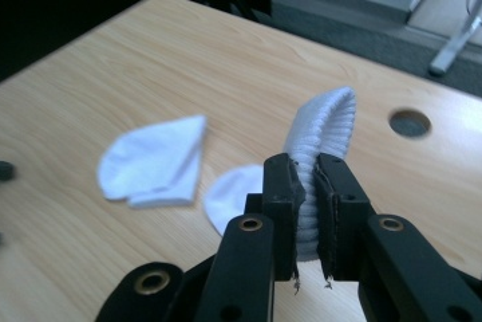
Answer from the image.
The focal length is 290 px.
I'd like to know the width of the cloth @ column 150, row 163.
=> 11.6 centimeters
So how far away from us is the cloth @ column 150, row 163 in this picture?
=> 32.7 centimeters
